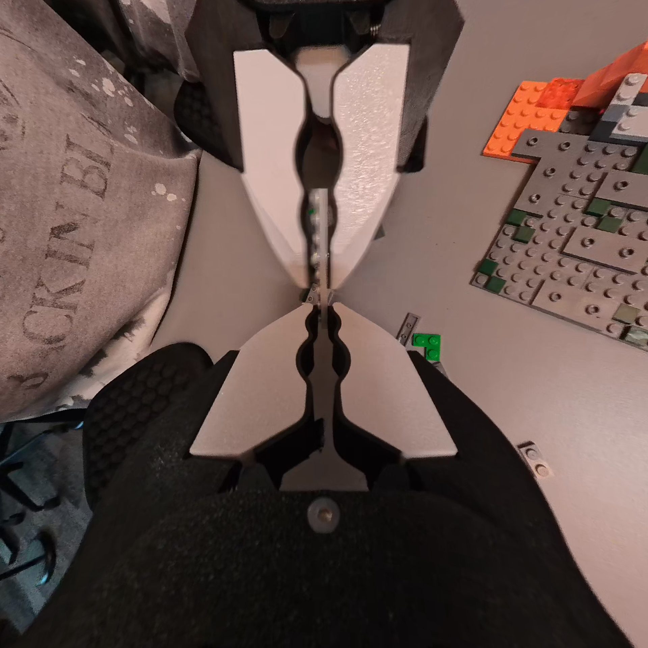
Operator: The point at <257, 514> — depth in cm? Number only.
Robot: 4.9
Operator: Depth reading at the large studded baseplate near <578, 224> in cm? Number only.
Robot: 14.9
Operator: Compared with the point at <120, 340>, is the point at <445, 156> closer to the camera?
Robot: Yes.
